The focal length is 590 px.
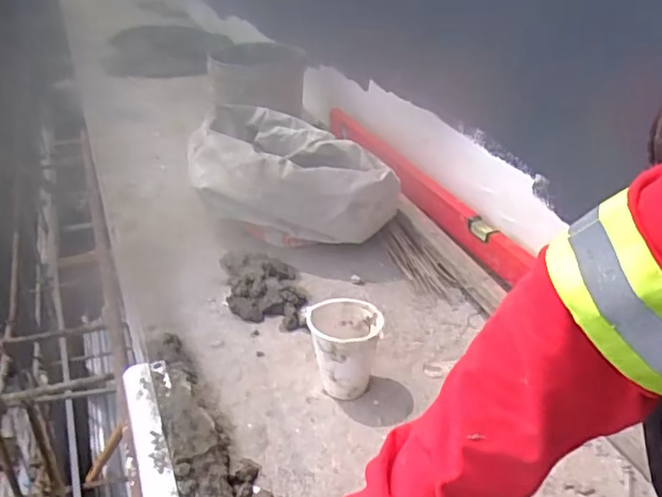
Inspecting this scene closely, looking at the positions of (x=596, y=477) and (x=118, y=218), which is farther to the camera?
(x=118, y=218)

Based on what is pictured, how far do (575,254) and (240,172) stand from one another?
1.963 ft

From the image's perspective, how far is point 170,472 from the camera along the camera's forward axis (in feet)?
1.758

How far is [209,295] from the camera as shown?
801 mm

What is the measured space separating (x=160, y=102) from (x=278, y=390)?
1076mm

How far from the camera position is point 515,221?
2.537ft

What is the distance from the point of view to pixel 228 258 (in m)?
0.857

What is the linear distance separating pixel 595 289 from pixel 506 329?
0.199 ft

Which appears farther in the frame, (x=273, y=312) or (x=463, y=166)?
(x=463, y=166)

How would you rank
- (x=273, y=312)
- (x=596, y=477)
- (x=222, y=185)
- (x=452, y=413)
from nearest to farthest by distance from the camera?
(x=452, y=413) < (x=596, y=477) < (x=273, y=312) < (x=222, y=185)

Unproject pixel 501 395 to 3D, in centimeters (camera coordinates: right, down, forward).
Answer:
(9.8, 8.4, 33.6)

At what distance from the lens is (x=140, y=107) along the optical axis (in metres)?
1.478

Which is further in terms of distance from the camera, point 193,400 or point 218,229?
point 218,229

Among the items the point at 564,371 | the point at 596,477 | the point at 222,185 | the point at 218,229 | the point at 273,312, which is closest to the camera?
the point at 564,371

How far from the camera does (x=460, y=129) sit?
885mm

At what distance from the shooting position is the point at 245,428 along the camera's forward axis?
0.605m

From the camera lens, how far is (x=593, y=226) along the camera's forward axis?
30.3cm

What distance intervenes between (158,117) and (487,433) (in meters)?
1.253

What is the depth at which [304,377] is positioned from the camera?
2.194ft

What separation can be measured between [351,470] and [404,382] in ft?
0.432

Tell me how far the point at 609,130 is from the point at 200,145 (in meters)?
0.567

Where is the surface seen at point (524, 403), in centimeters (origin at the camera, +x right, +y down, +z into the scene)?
(10.9, 8.7, 33.1)

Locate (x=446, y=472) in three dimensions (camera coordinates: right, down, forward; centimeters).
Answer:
(6.7, 13.0, 34.1)
